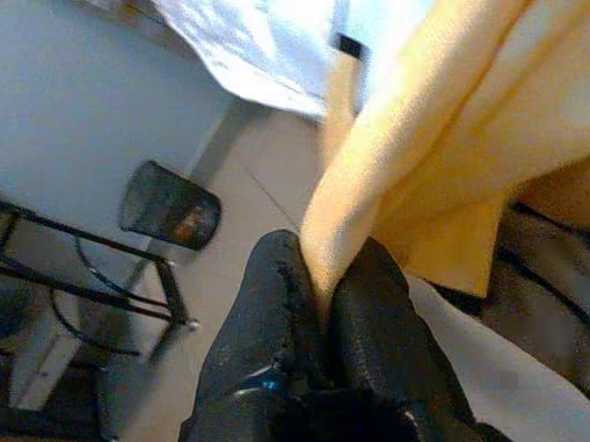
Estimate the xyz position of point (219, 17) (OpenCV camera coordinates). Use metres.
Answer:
(-0.094, -0.251, 0.572)

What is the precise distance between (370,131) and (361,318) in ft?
0.088

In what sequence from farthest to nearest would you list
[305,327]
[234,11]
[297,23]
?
[234,11], [297,23], [305,327]

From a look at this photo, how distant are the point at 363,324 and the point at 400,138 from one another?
0.087 ft

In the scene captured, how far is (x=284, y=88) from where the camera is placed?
1.475 feet

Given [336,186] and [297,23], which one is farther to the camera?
[297,23]

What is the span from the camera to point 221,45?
60.0 cm

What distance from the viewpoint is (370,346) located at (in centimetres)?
6.2

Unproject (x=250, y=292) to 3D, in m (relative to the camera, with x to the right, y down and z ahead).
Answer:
(-0.006, 0.010, 0.067)

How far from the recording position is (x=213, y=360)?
6.2 centimetres

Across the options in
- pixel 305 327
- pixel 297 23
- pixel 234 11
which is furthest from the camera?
pixel 234 11

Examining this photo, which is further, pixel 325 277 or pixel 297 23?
pixel 297 23

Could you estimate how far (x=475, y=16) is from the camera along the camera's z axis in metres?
0.064

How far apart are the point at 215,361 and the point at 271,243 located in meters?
0.022

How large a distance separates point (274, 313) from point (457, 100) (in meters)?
0.040

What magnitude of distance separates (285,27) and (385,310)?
38.7 cm

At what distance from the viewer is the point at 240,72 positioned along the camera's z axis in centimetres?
54.6

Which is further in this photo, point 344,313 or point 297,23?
point 297,23

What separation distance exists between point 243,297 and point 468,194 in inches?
1.97

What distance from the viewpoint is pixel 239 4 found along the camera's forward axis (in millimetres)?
504

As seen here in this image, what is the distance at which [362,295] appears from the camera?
6.8 centimetres

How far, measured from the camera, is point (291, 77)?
427 mm

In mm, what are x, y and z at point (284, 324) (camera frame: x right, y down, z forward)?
(-1, 14, 62)
